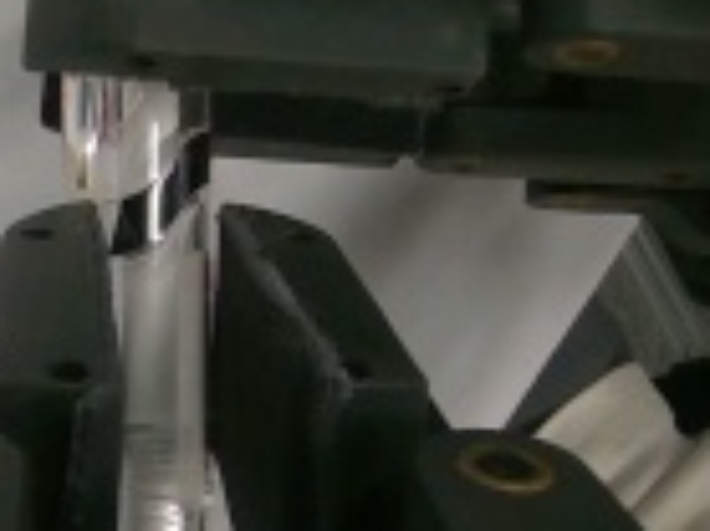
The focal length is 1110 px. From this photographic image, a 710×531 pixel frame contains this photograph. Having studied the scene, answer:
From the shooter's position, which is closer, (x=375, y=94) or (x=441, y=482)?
(x=441, y=482)

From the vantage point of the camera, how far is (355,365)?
84 mm

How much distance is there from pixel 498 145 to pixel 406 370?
5.7 cm

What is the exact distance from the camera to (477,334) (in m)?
0.214

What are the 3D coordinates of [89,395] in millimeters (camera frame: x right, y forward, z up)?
(-19, 77, -9)

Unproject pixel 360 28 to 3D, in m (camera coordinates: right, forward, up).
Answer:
(0.000, 0.093, 0.019)

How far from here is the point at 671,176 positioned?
0.139m

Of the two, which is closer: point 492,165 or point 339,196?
point 492,165

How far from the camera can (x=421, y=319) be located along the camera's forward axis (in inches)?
8.05

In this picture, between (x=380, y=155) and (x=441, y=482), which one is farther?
(x=380, y=155)

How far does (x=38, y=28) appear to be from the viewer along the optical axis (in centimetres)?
9.4

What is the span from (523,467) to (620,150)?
0.211ft

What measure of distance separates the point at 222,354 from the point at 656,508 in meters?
0.209

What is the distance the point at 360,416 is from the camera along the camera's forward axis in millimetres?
82

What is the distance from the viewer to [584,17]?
0.091m

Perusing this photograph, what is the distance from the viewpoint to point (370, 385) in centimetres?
8.2
